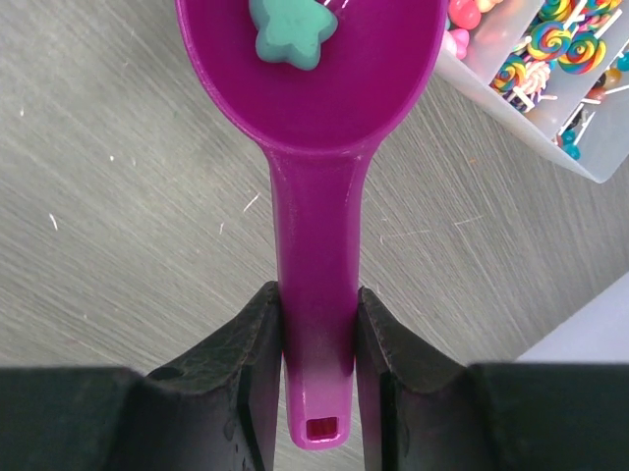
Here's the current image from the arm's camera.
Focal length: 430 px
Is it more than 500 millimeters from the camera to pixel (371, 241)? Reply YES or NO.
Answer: NO
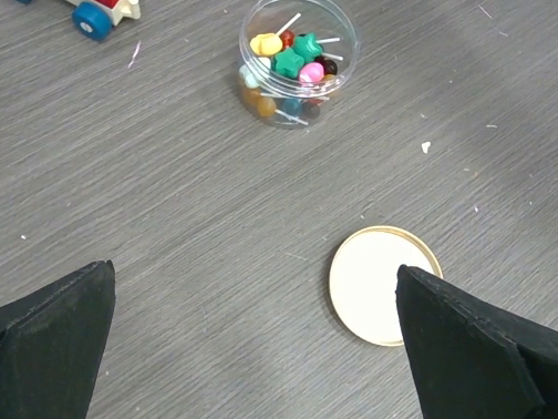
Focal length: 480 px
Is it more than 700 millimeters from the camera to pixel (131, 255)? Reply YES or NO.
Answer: NO
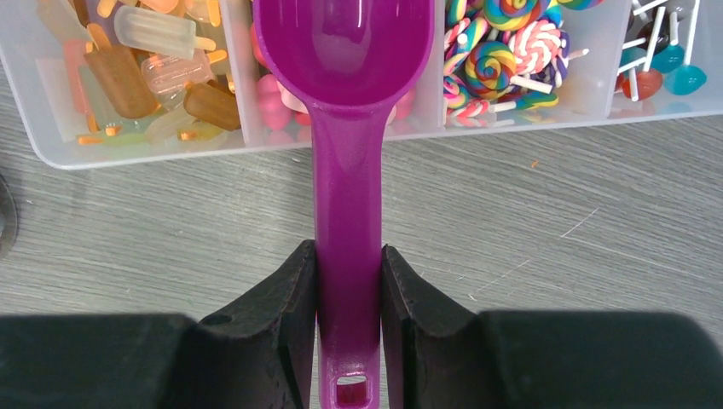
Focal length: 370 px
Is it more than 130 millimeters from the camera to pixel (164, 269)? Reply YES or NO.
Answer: YES
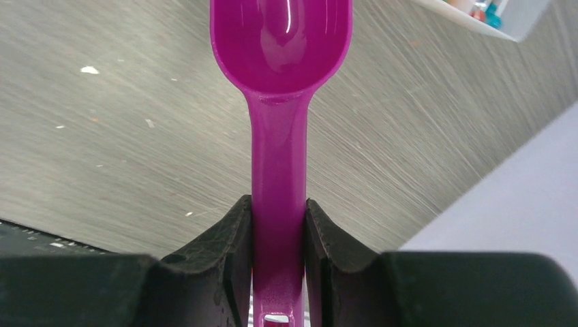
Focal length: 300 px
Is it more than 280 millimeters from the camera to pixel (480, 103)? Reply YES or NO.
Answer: YES
